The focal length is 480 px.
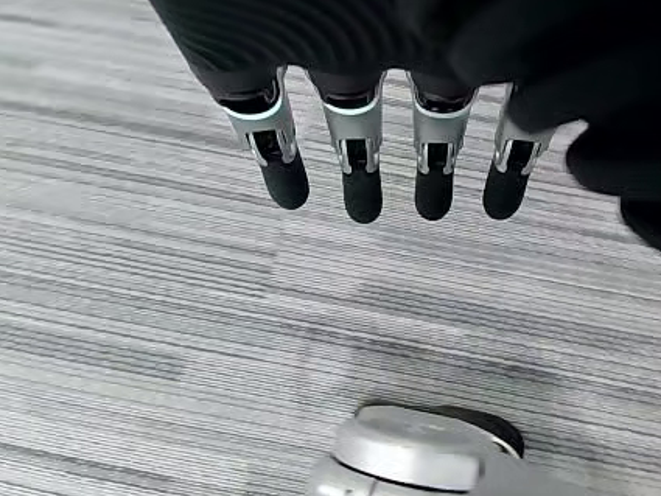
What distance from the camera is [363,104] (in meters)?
0.145

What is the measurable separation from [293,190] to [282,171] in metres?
0.012

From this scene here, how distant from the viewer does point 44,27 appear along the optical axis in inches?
28.73

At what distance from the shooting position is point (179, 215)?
61.7cm

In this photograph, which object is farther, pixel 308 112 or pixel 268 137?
pixel 308 112

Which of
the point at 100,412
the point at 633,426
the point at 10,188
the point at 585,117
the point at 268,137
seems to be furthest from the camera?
the point at 10,188

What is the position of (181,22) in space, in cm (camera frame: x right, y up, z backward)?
(-2.4, 3.6, -8.9)

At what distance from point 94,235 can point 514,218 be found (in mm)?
497

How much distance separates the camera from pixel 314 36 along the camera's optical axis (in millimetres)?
85

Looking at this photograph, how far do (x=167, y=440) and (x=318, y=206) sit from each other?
0.312m

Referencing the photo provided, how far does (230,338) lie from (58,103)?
0.379 meters

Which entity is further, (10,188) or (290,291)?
(10,188)

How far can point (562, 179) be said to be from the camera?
58.5cm

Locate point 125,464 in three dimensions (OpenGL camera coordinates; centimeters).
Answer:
(-21.6, -23.0, -52.1)

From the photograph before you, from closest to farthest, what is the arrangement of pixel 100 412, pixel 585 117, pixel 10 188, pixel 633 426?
pixel 585 117 → pixel 633 426 → pixel 100 412 → pixel 10 188

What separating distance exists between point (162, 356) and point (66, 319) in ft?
0.392

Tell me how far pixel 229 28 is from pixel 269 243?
510 mm

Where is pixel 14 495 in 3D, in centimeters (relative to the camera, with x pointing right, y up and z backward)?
(-32.6, -25.8, -52.1)

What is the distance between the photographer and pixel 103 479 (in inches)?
20.39

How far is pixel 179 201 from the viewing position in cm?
62.3

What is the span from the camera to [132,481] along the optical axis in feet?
1.688

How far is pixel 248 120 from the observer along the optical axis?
133 mm
